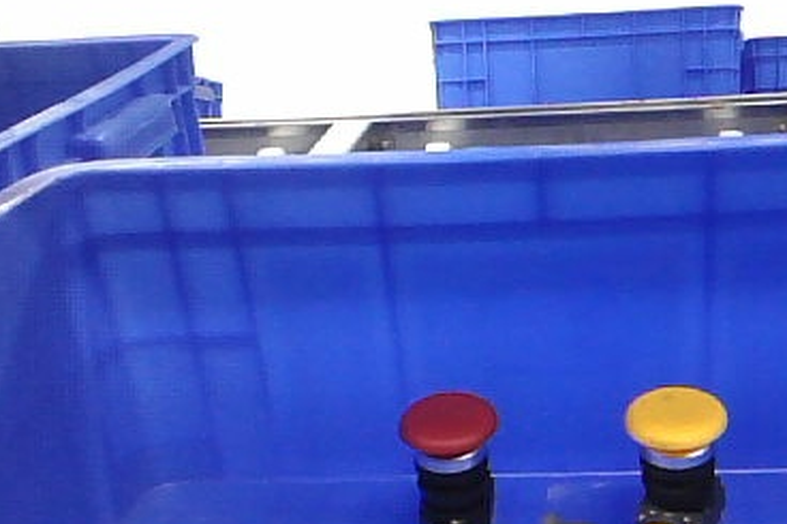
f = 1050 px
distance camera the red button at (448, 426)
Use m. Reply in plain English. Measured from the camera, the red button at (448, 426) is 0.407 m away.
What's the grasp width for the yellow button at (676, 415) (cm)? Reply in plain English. The real-world width of the yellow button at (676, 415) is close to 3.8 cm.
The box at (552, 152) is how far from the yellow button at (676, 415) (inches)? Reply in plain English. The box at (552, 152) lies at a distance from the yellow button at (676, 415) of about 4.8 in.
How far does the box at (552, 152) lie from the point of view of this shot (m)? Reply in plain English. The camera sees the box at (552, 152) at a depth of 0.438 m.
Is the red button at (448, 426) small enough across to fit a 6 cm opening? yes
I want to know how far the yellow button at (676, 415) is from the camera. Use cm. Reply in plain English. From the viewpoint of this photo, the yellow button at (676, 415) is 39.8 cm away.
